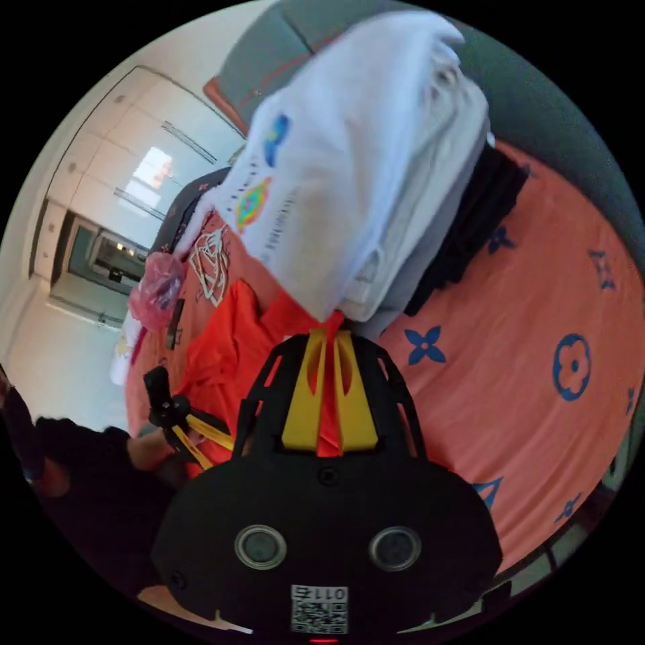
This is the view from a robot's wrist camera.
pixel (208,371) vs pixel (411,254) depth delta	21.3 centimetres.
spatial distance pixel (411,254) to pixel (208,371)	39.0 centimetres.
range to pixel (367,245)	9.0 centimetres.
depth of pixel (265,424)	6.3 centimetres.
